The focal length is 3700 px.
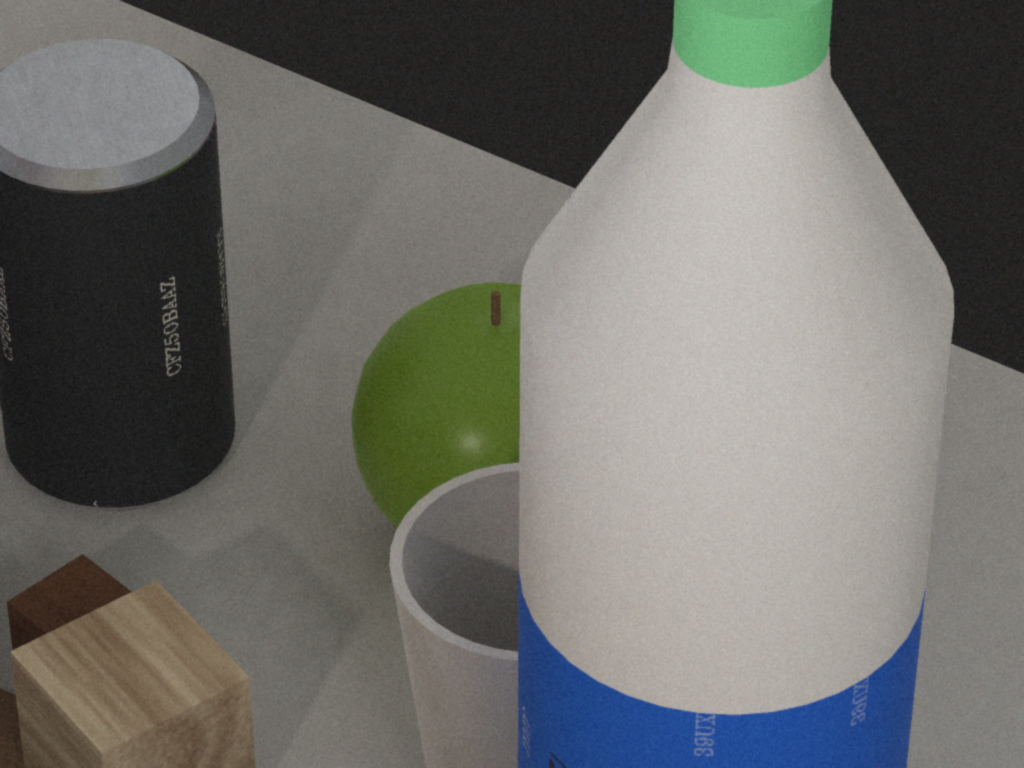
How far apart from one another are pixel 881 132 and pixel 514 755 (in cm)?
151.2

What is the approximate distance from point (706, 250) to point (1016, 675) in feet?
1.051

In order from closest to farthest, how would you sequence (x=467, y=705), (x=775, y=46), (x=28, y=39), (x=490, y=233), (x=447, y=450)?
(x=775, y=46) < (x=467, y=705) < (x=447, y=450) < (x=490, y=233) < (x=28, y=39)

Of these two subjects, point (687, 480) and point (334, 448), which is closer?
point (687, 480)

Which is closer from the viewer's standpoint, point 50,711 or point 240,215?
point 50,711

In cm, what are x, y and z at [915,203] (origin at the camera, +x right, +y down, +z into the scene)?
(25.3, -11.3, 231.4)

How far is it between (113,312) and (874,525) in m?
0.308

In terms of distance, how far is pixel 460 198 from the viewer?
1.152 m

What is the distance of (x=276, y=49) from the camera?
2436 millimetres

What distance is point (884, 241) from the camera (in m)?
0.723

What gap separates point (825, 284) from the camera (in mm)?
714

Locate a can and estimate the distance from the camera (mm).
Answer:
(112, 276), 984 mm

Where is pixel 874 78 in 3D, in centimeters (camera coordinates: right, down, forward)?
(23.7, -19.9, 241.3)

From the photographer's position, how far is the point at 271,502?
1.047 m

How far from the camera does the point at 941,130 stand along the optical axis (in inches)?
93.35

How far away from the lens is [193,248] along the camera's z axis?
0.994 m

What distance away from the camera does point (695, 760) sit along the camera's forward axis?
77.8cm

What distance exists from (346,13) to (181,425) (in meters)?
1.462
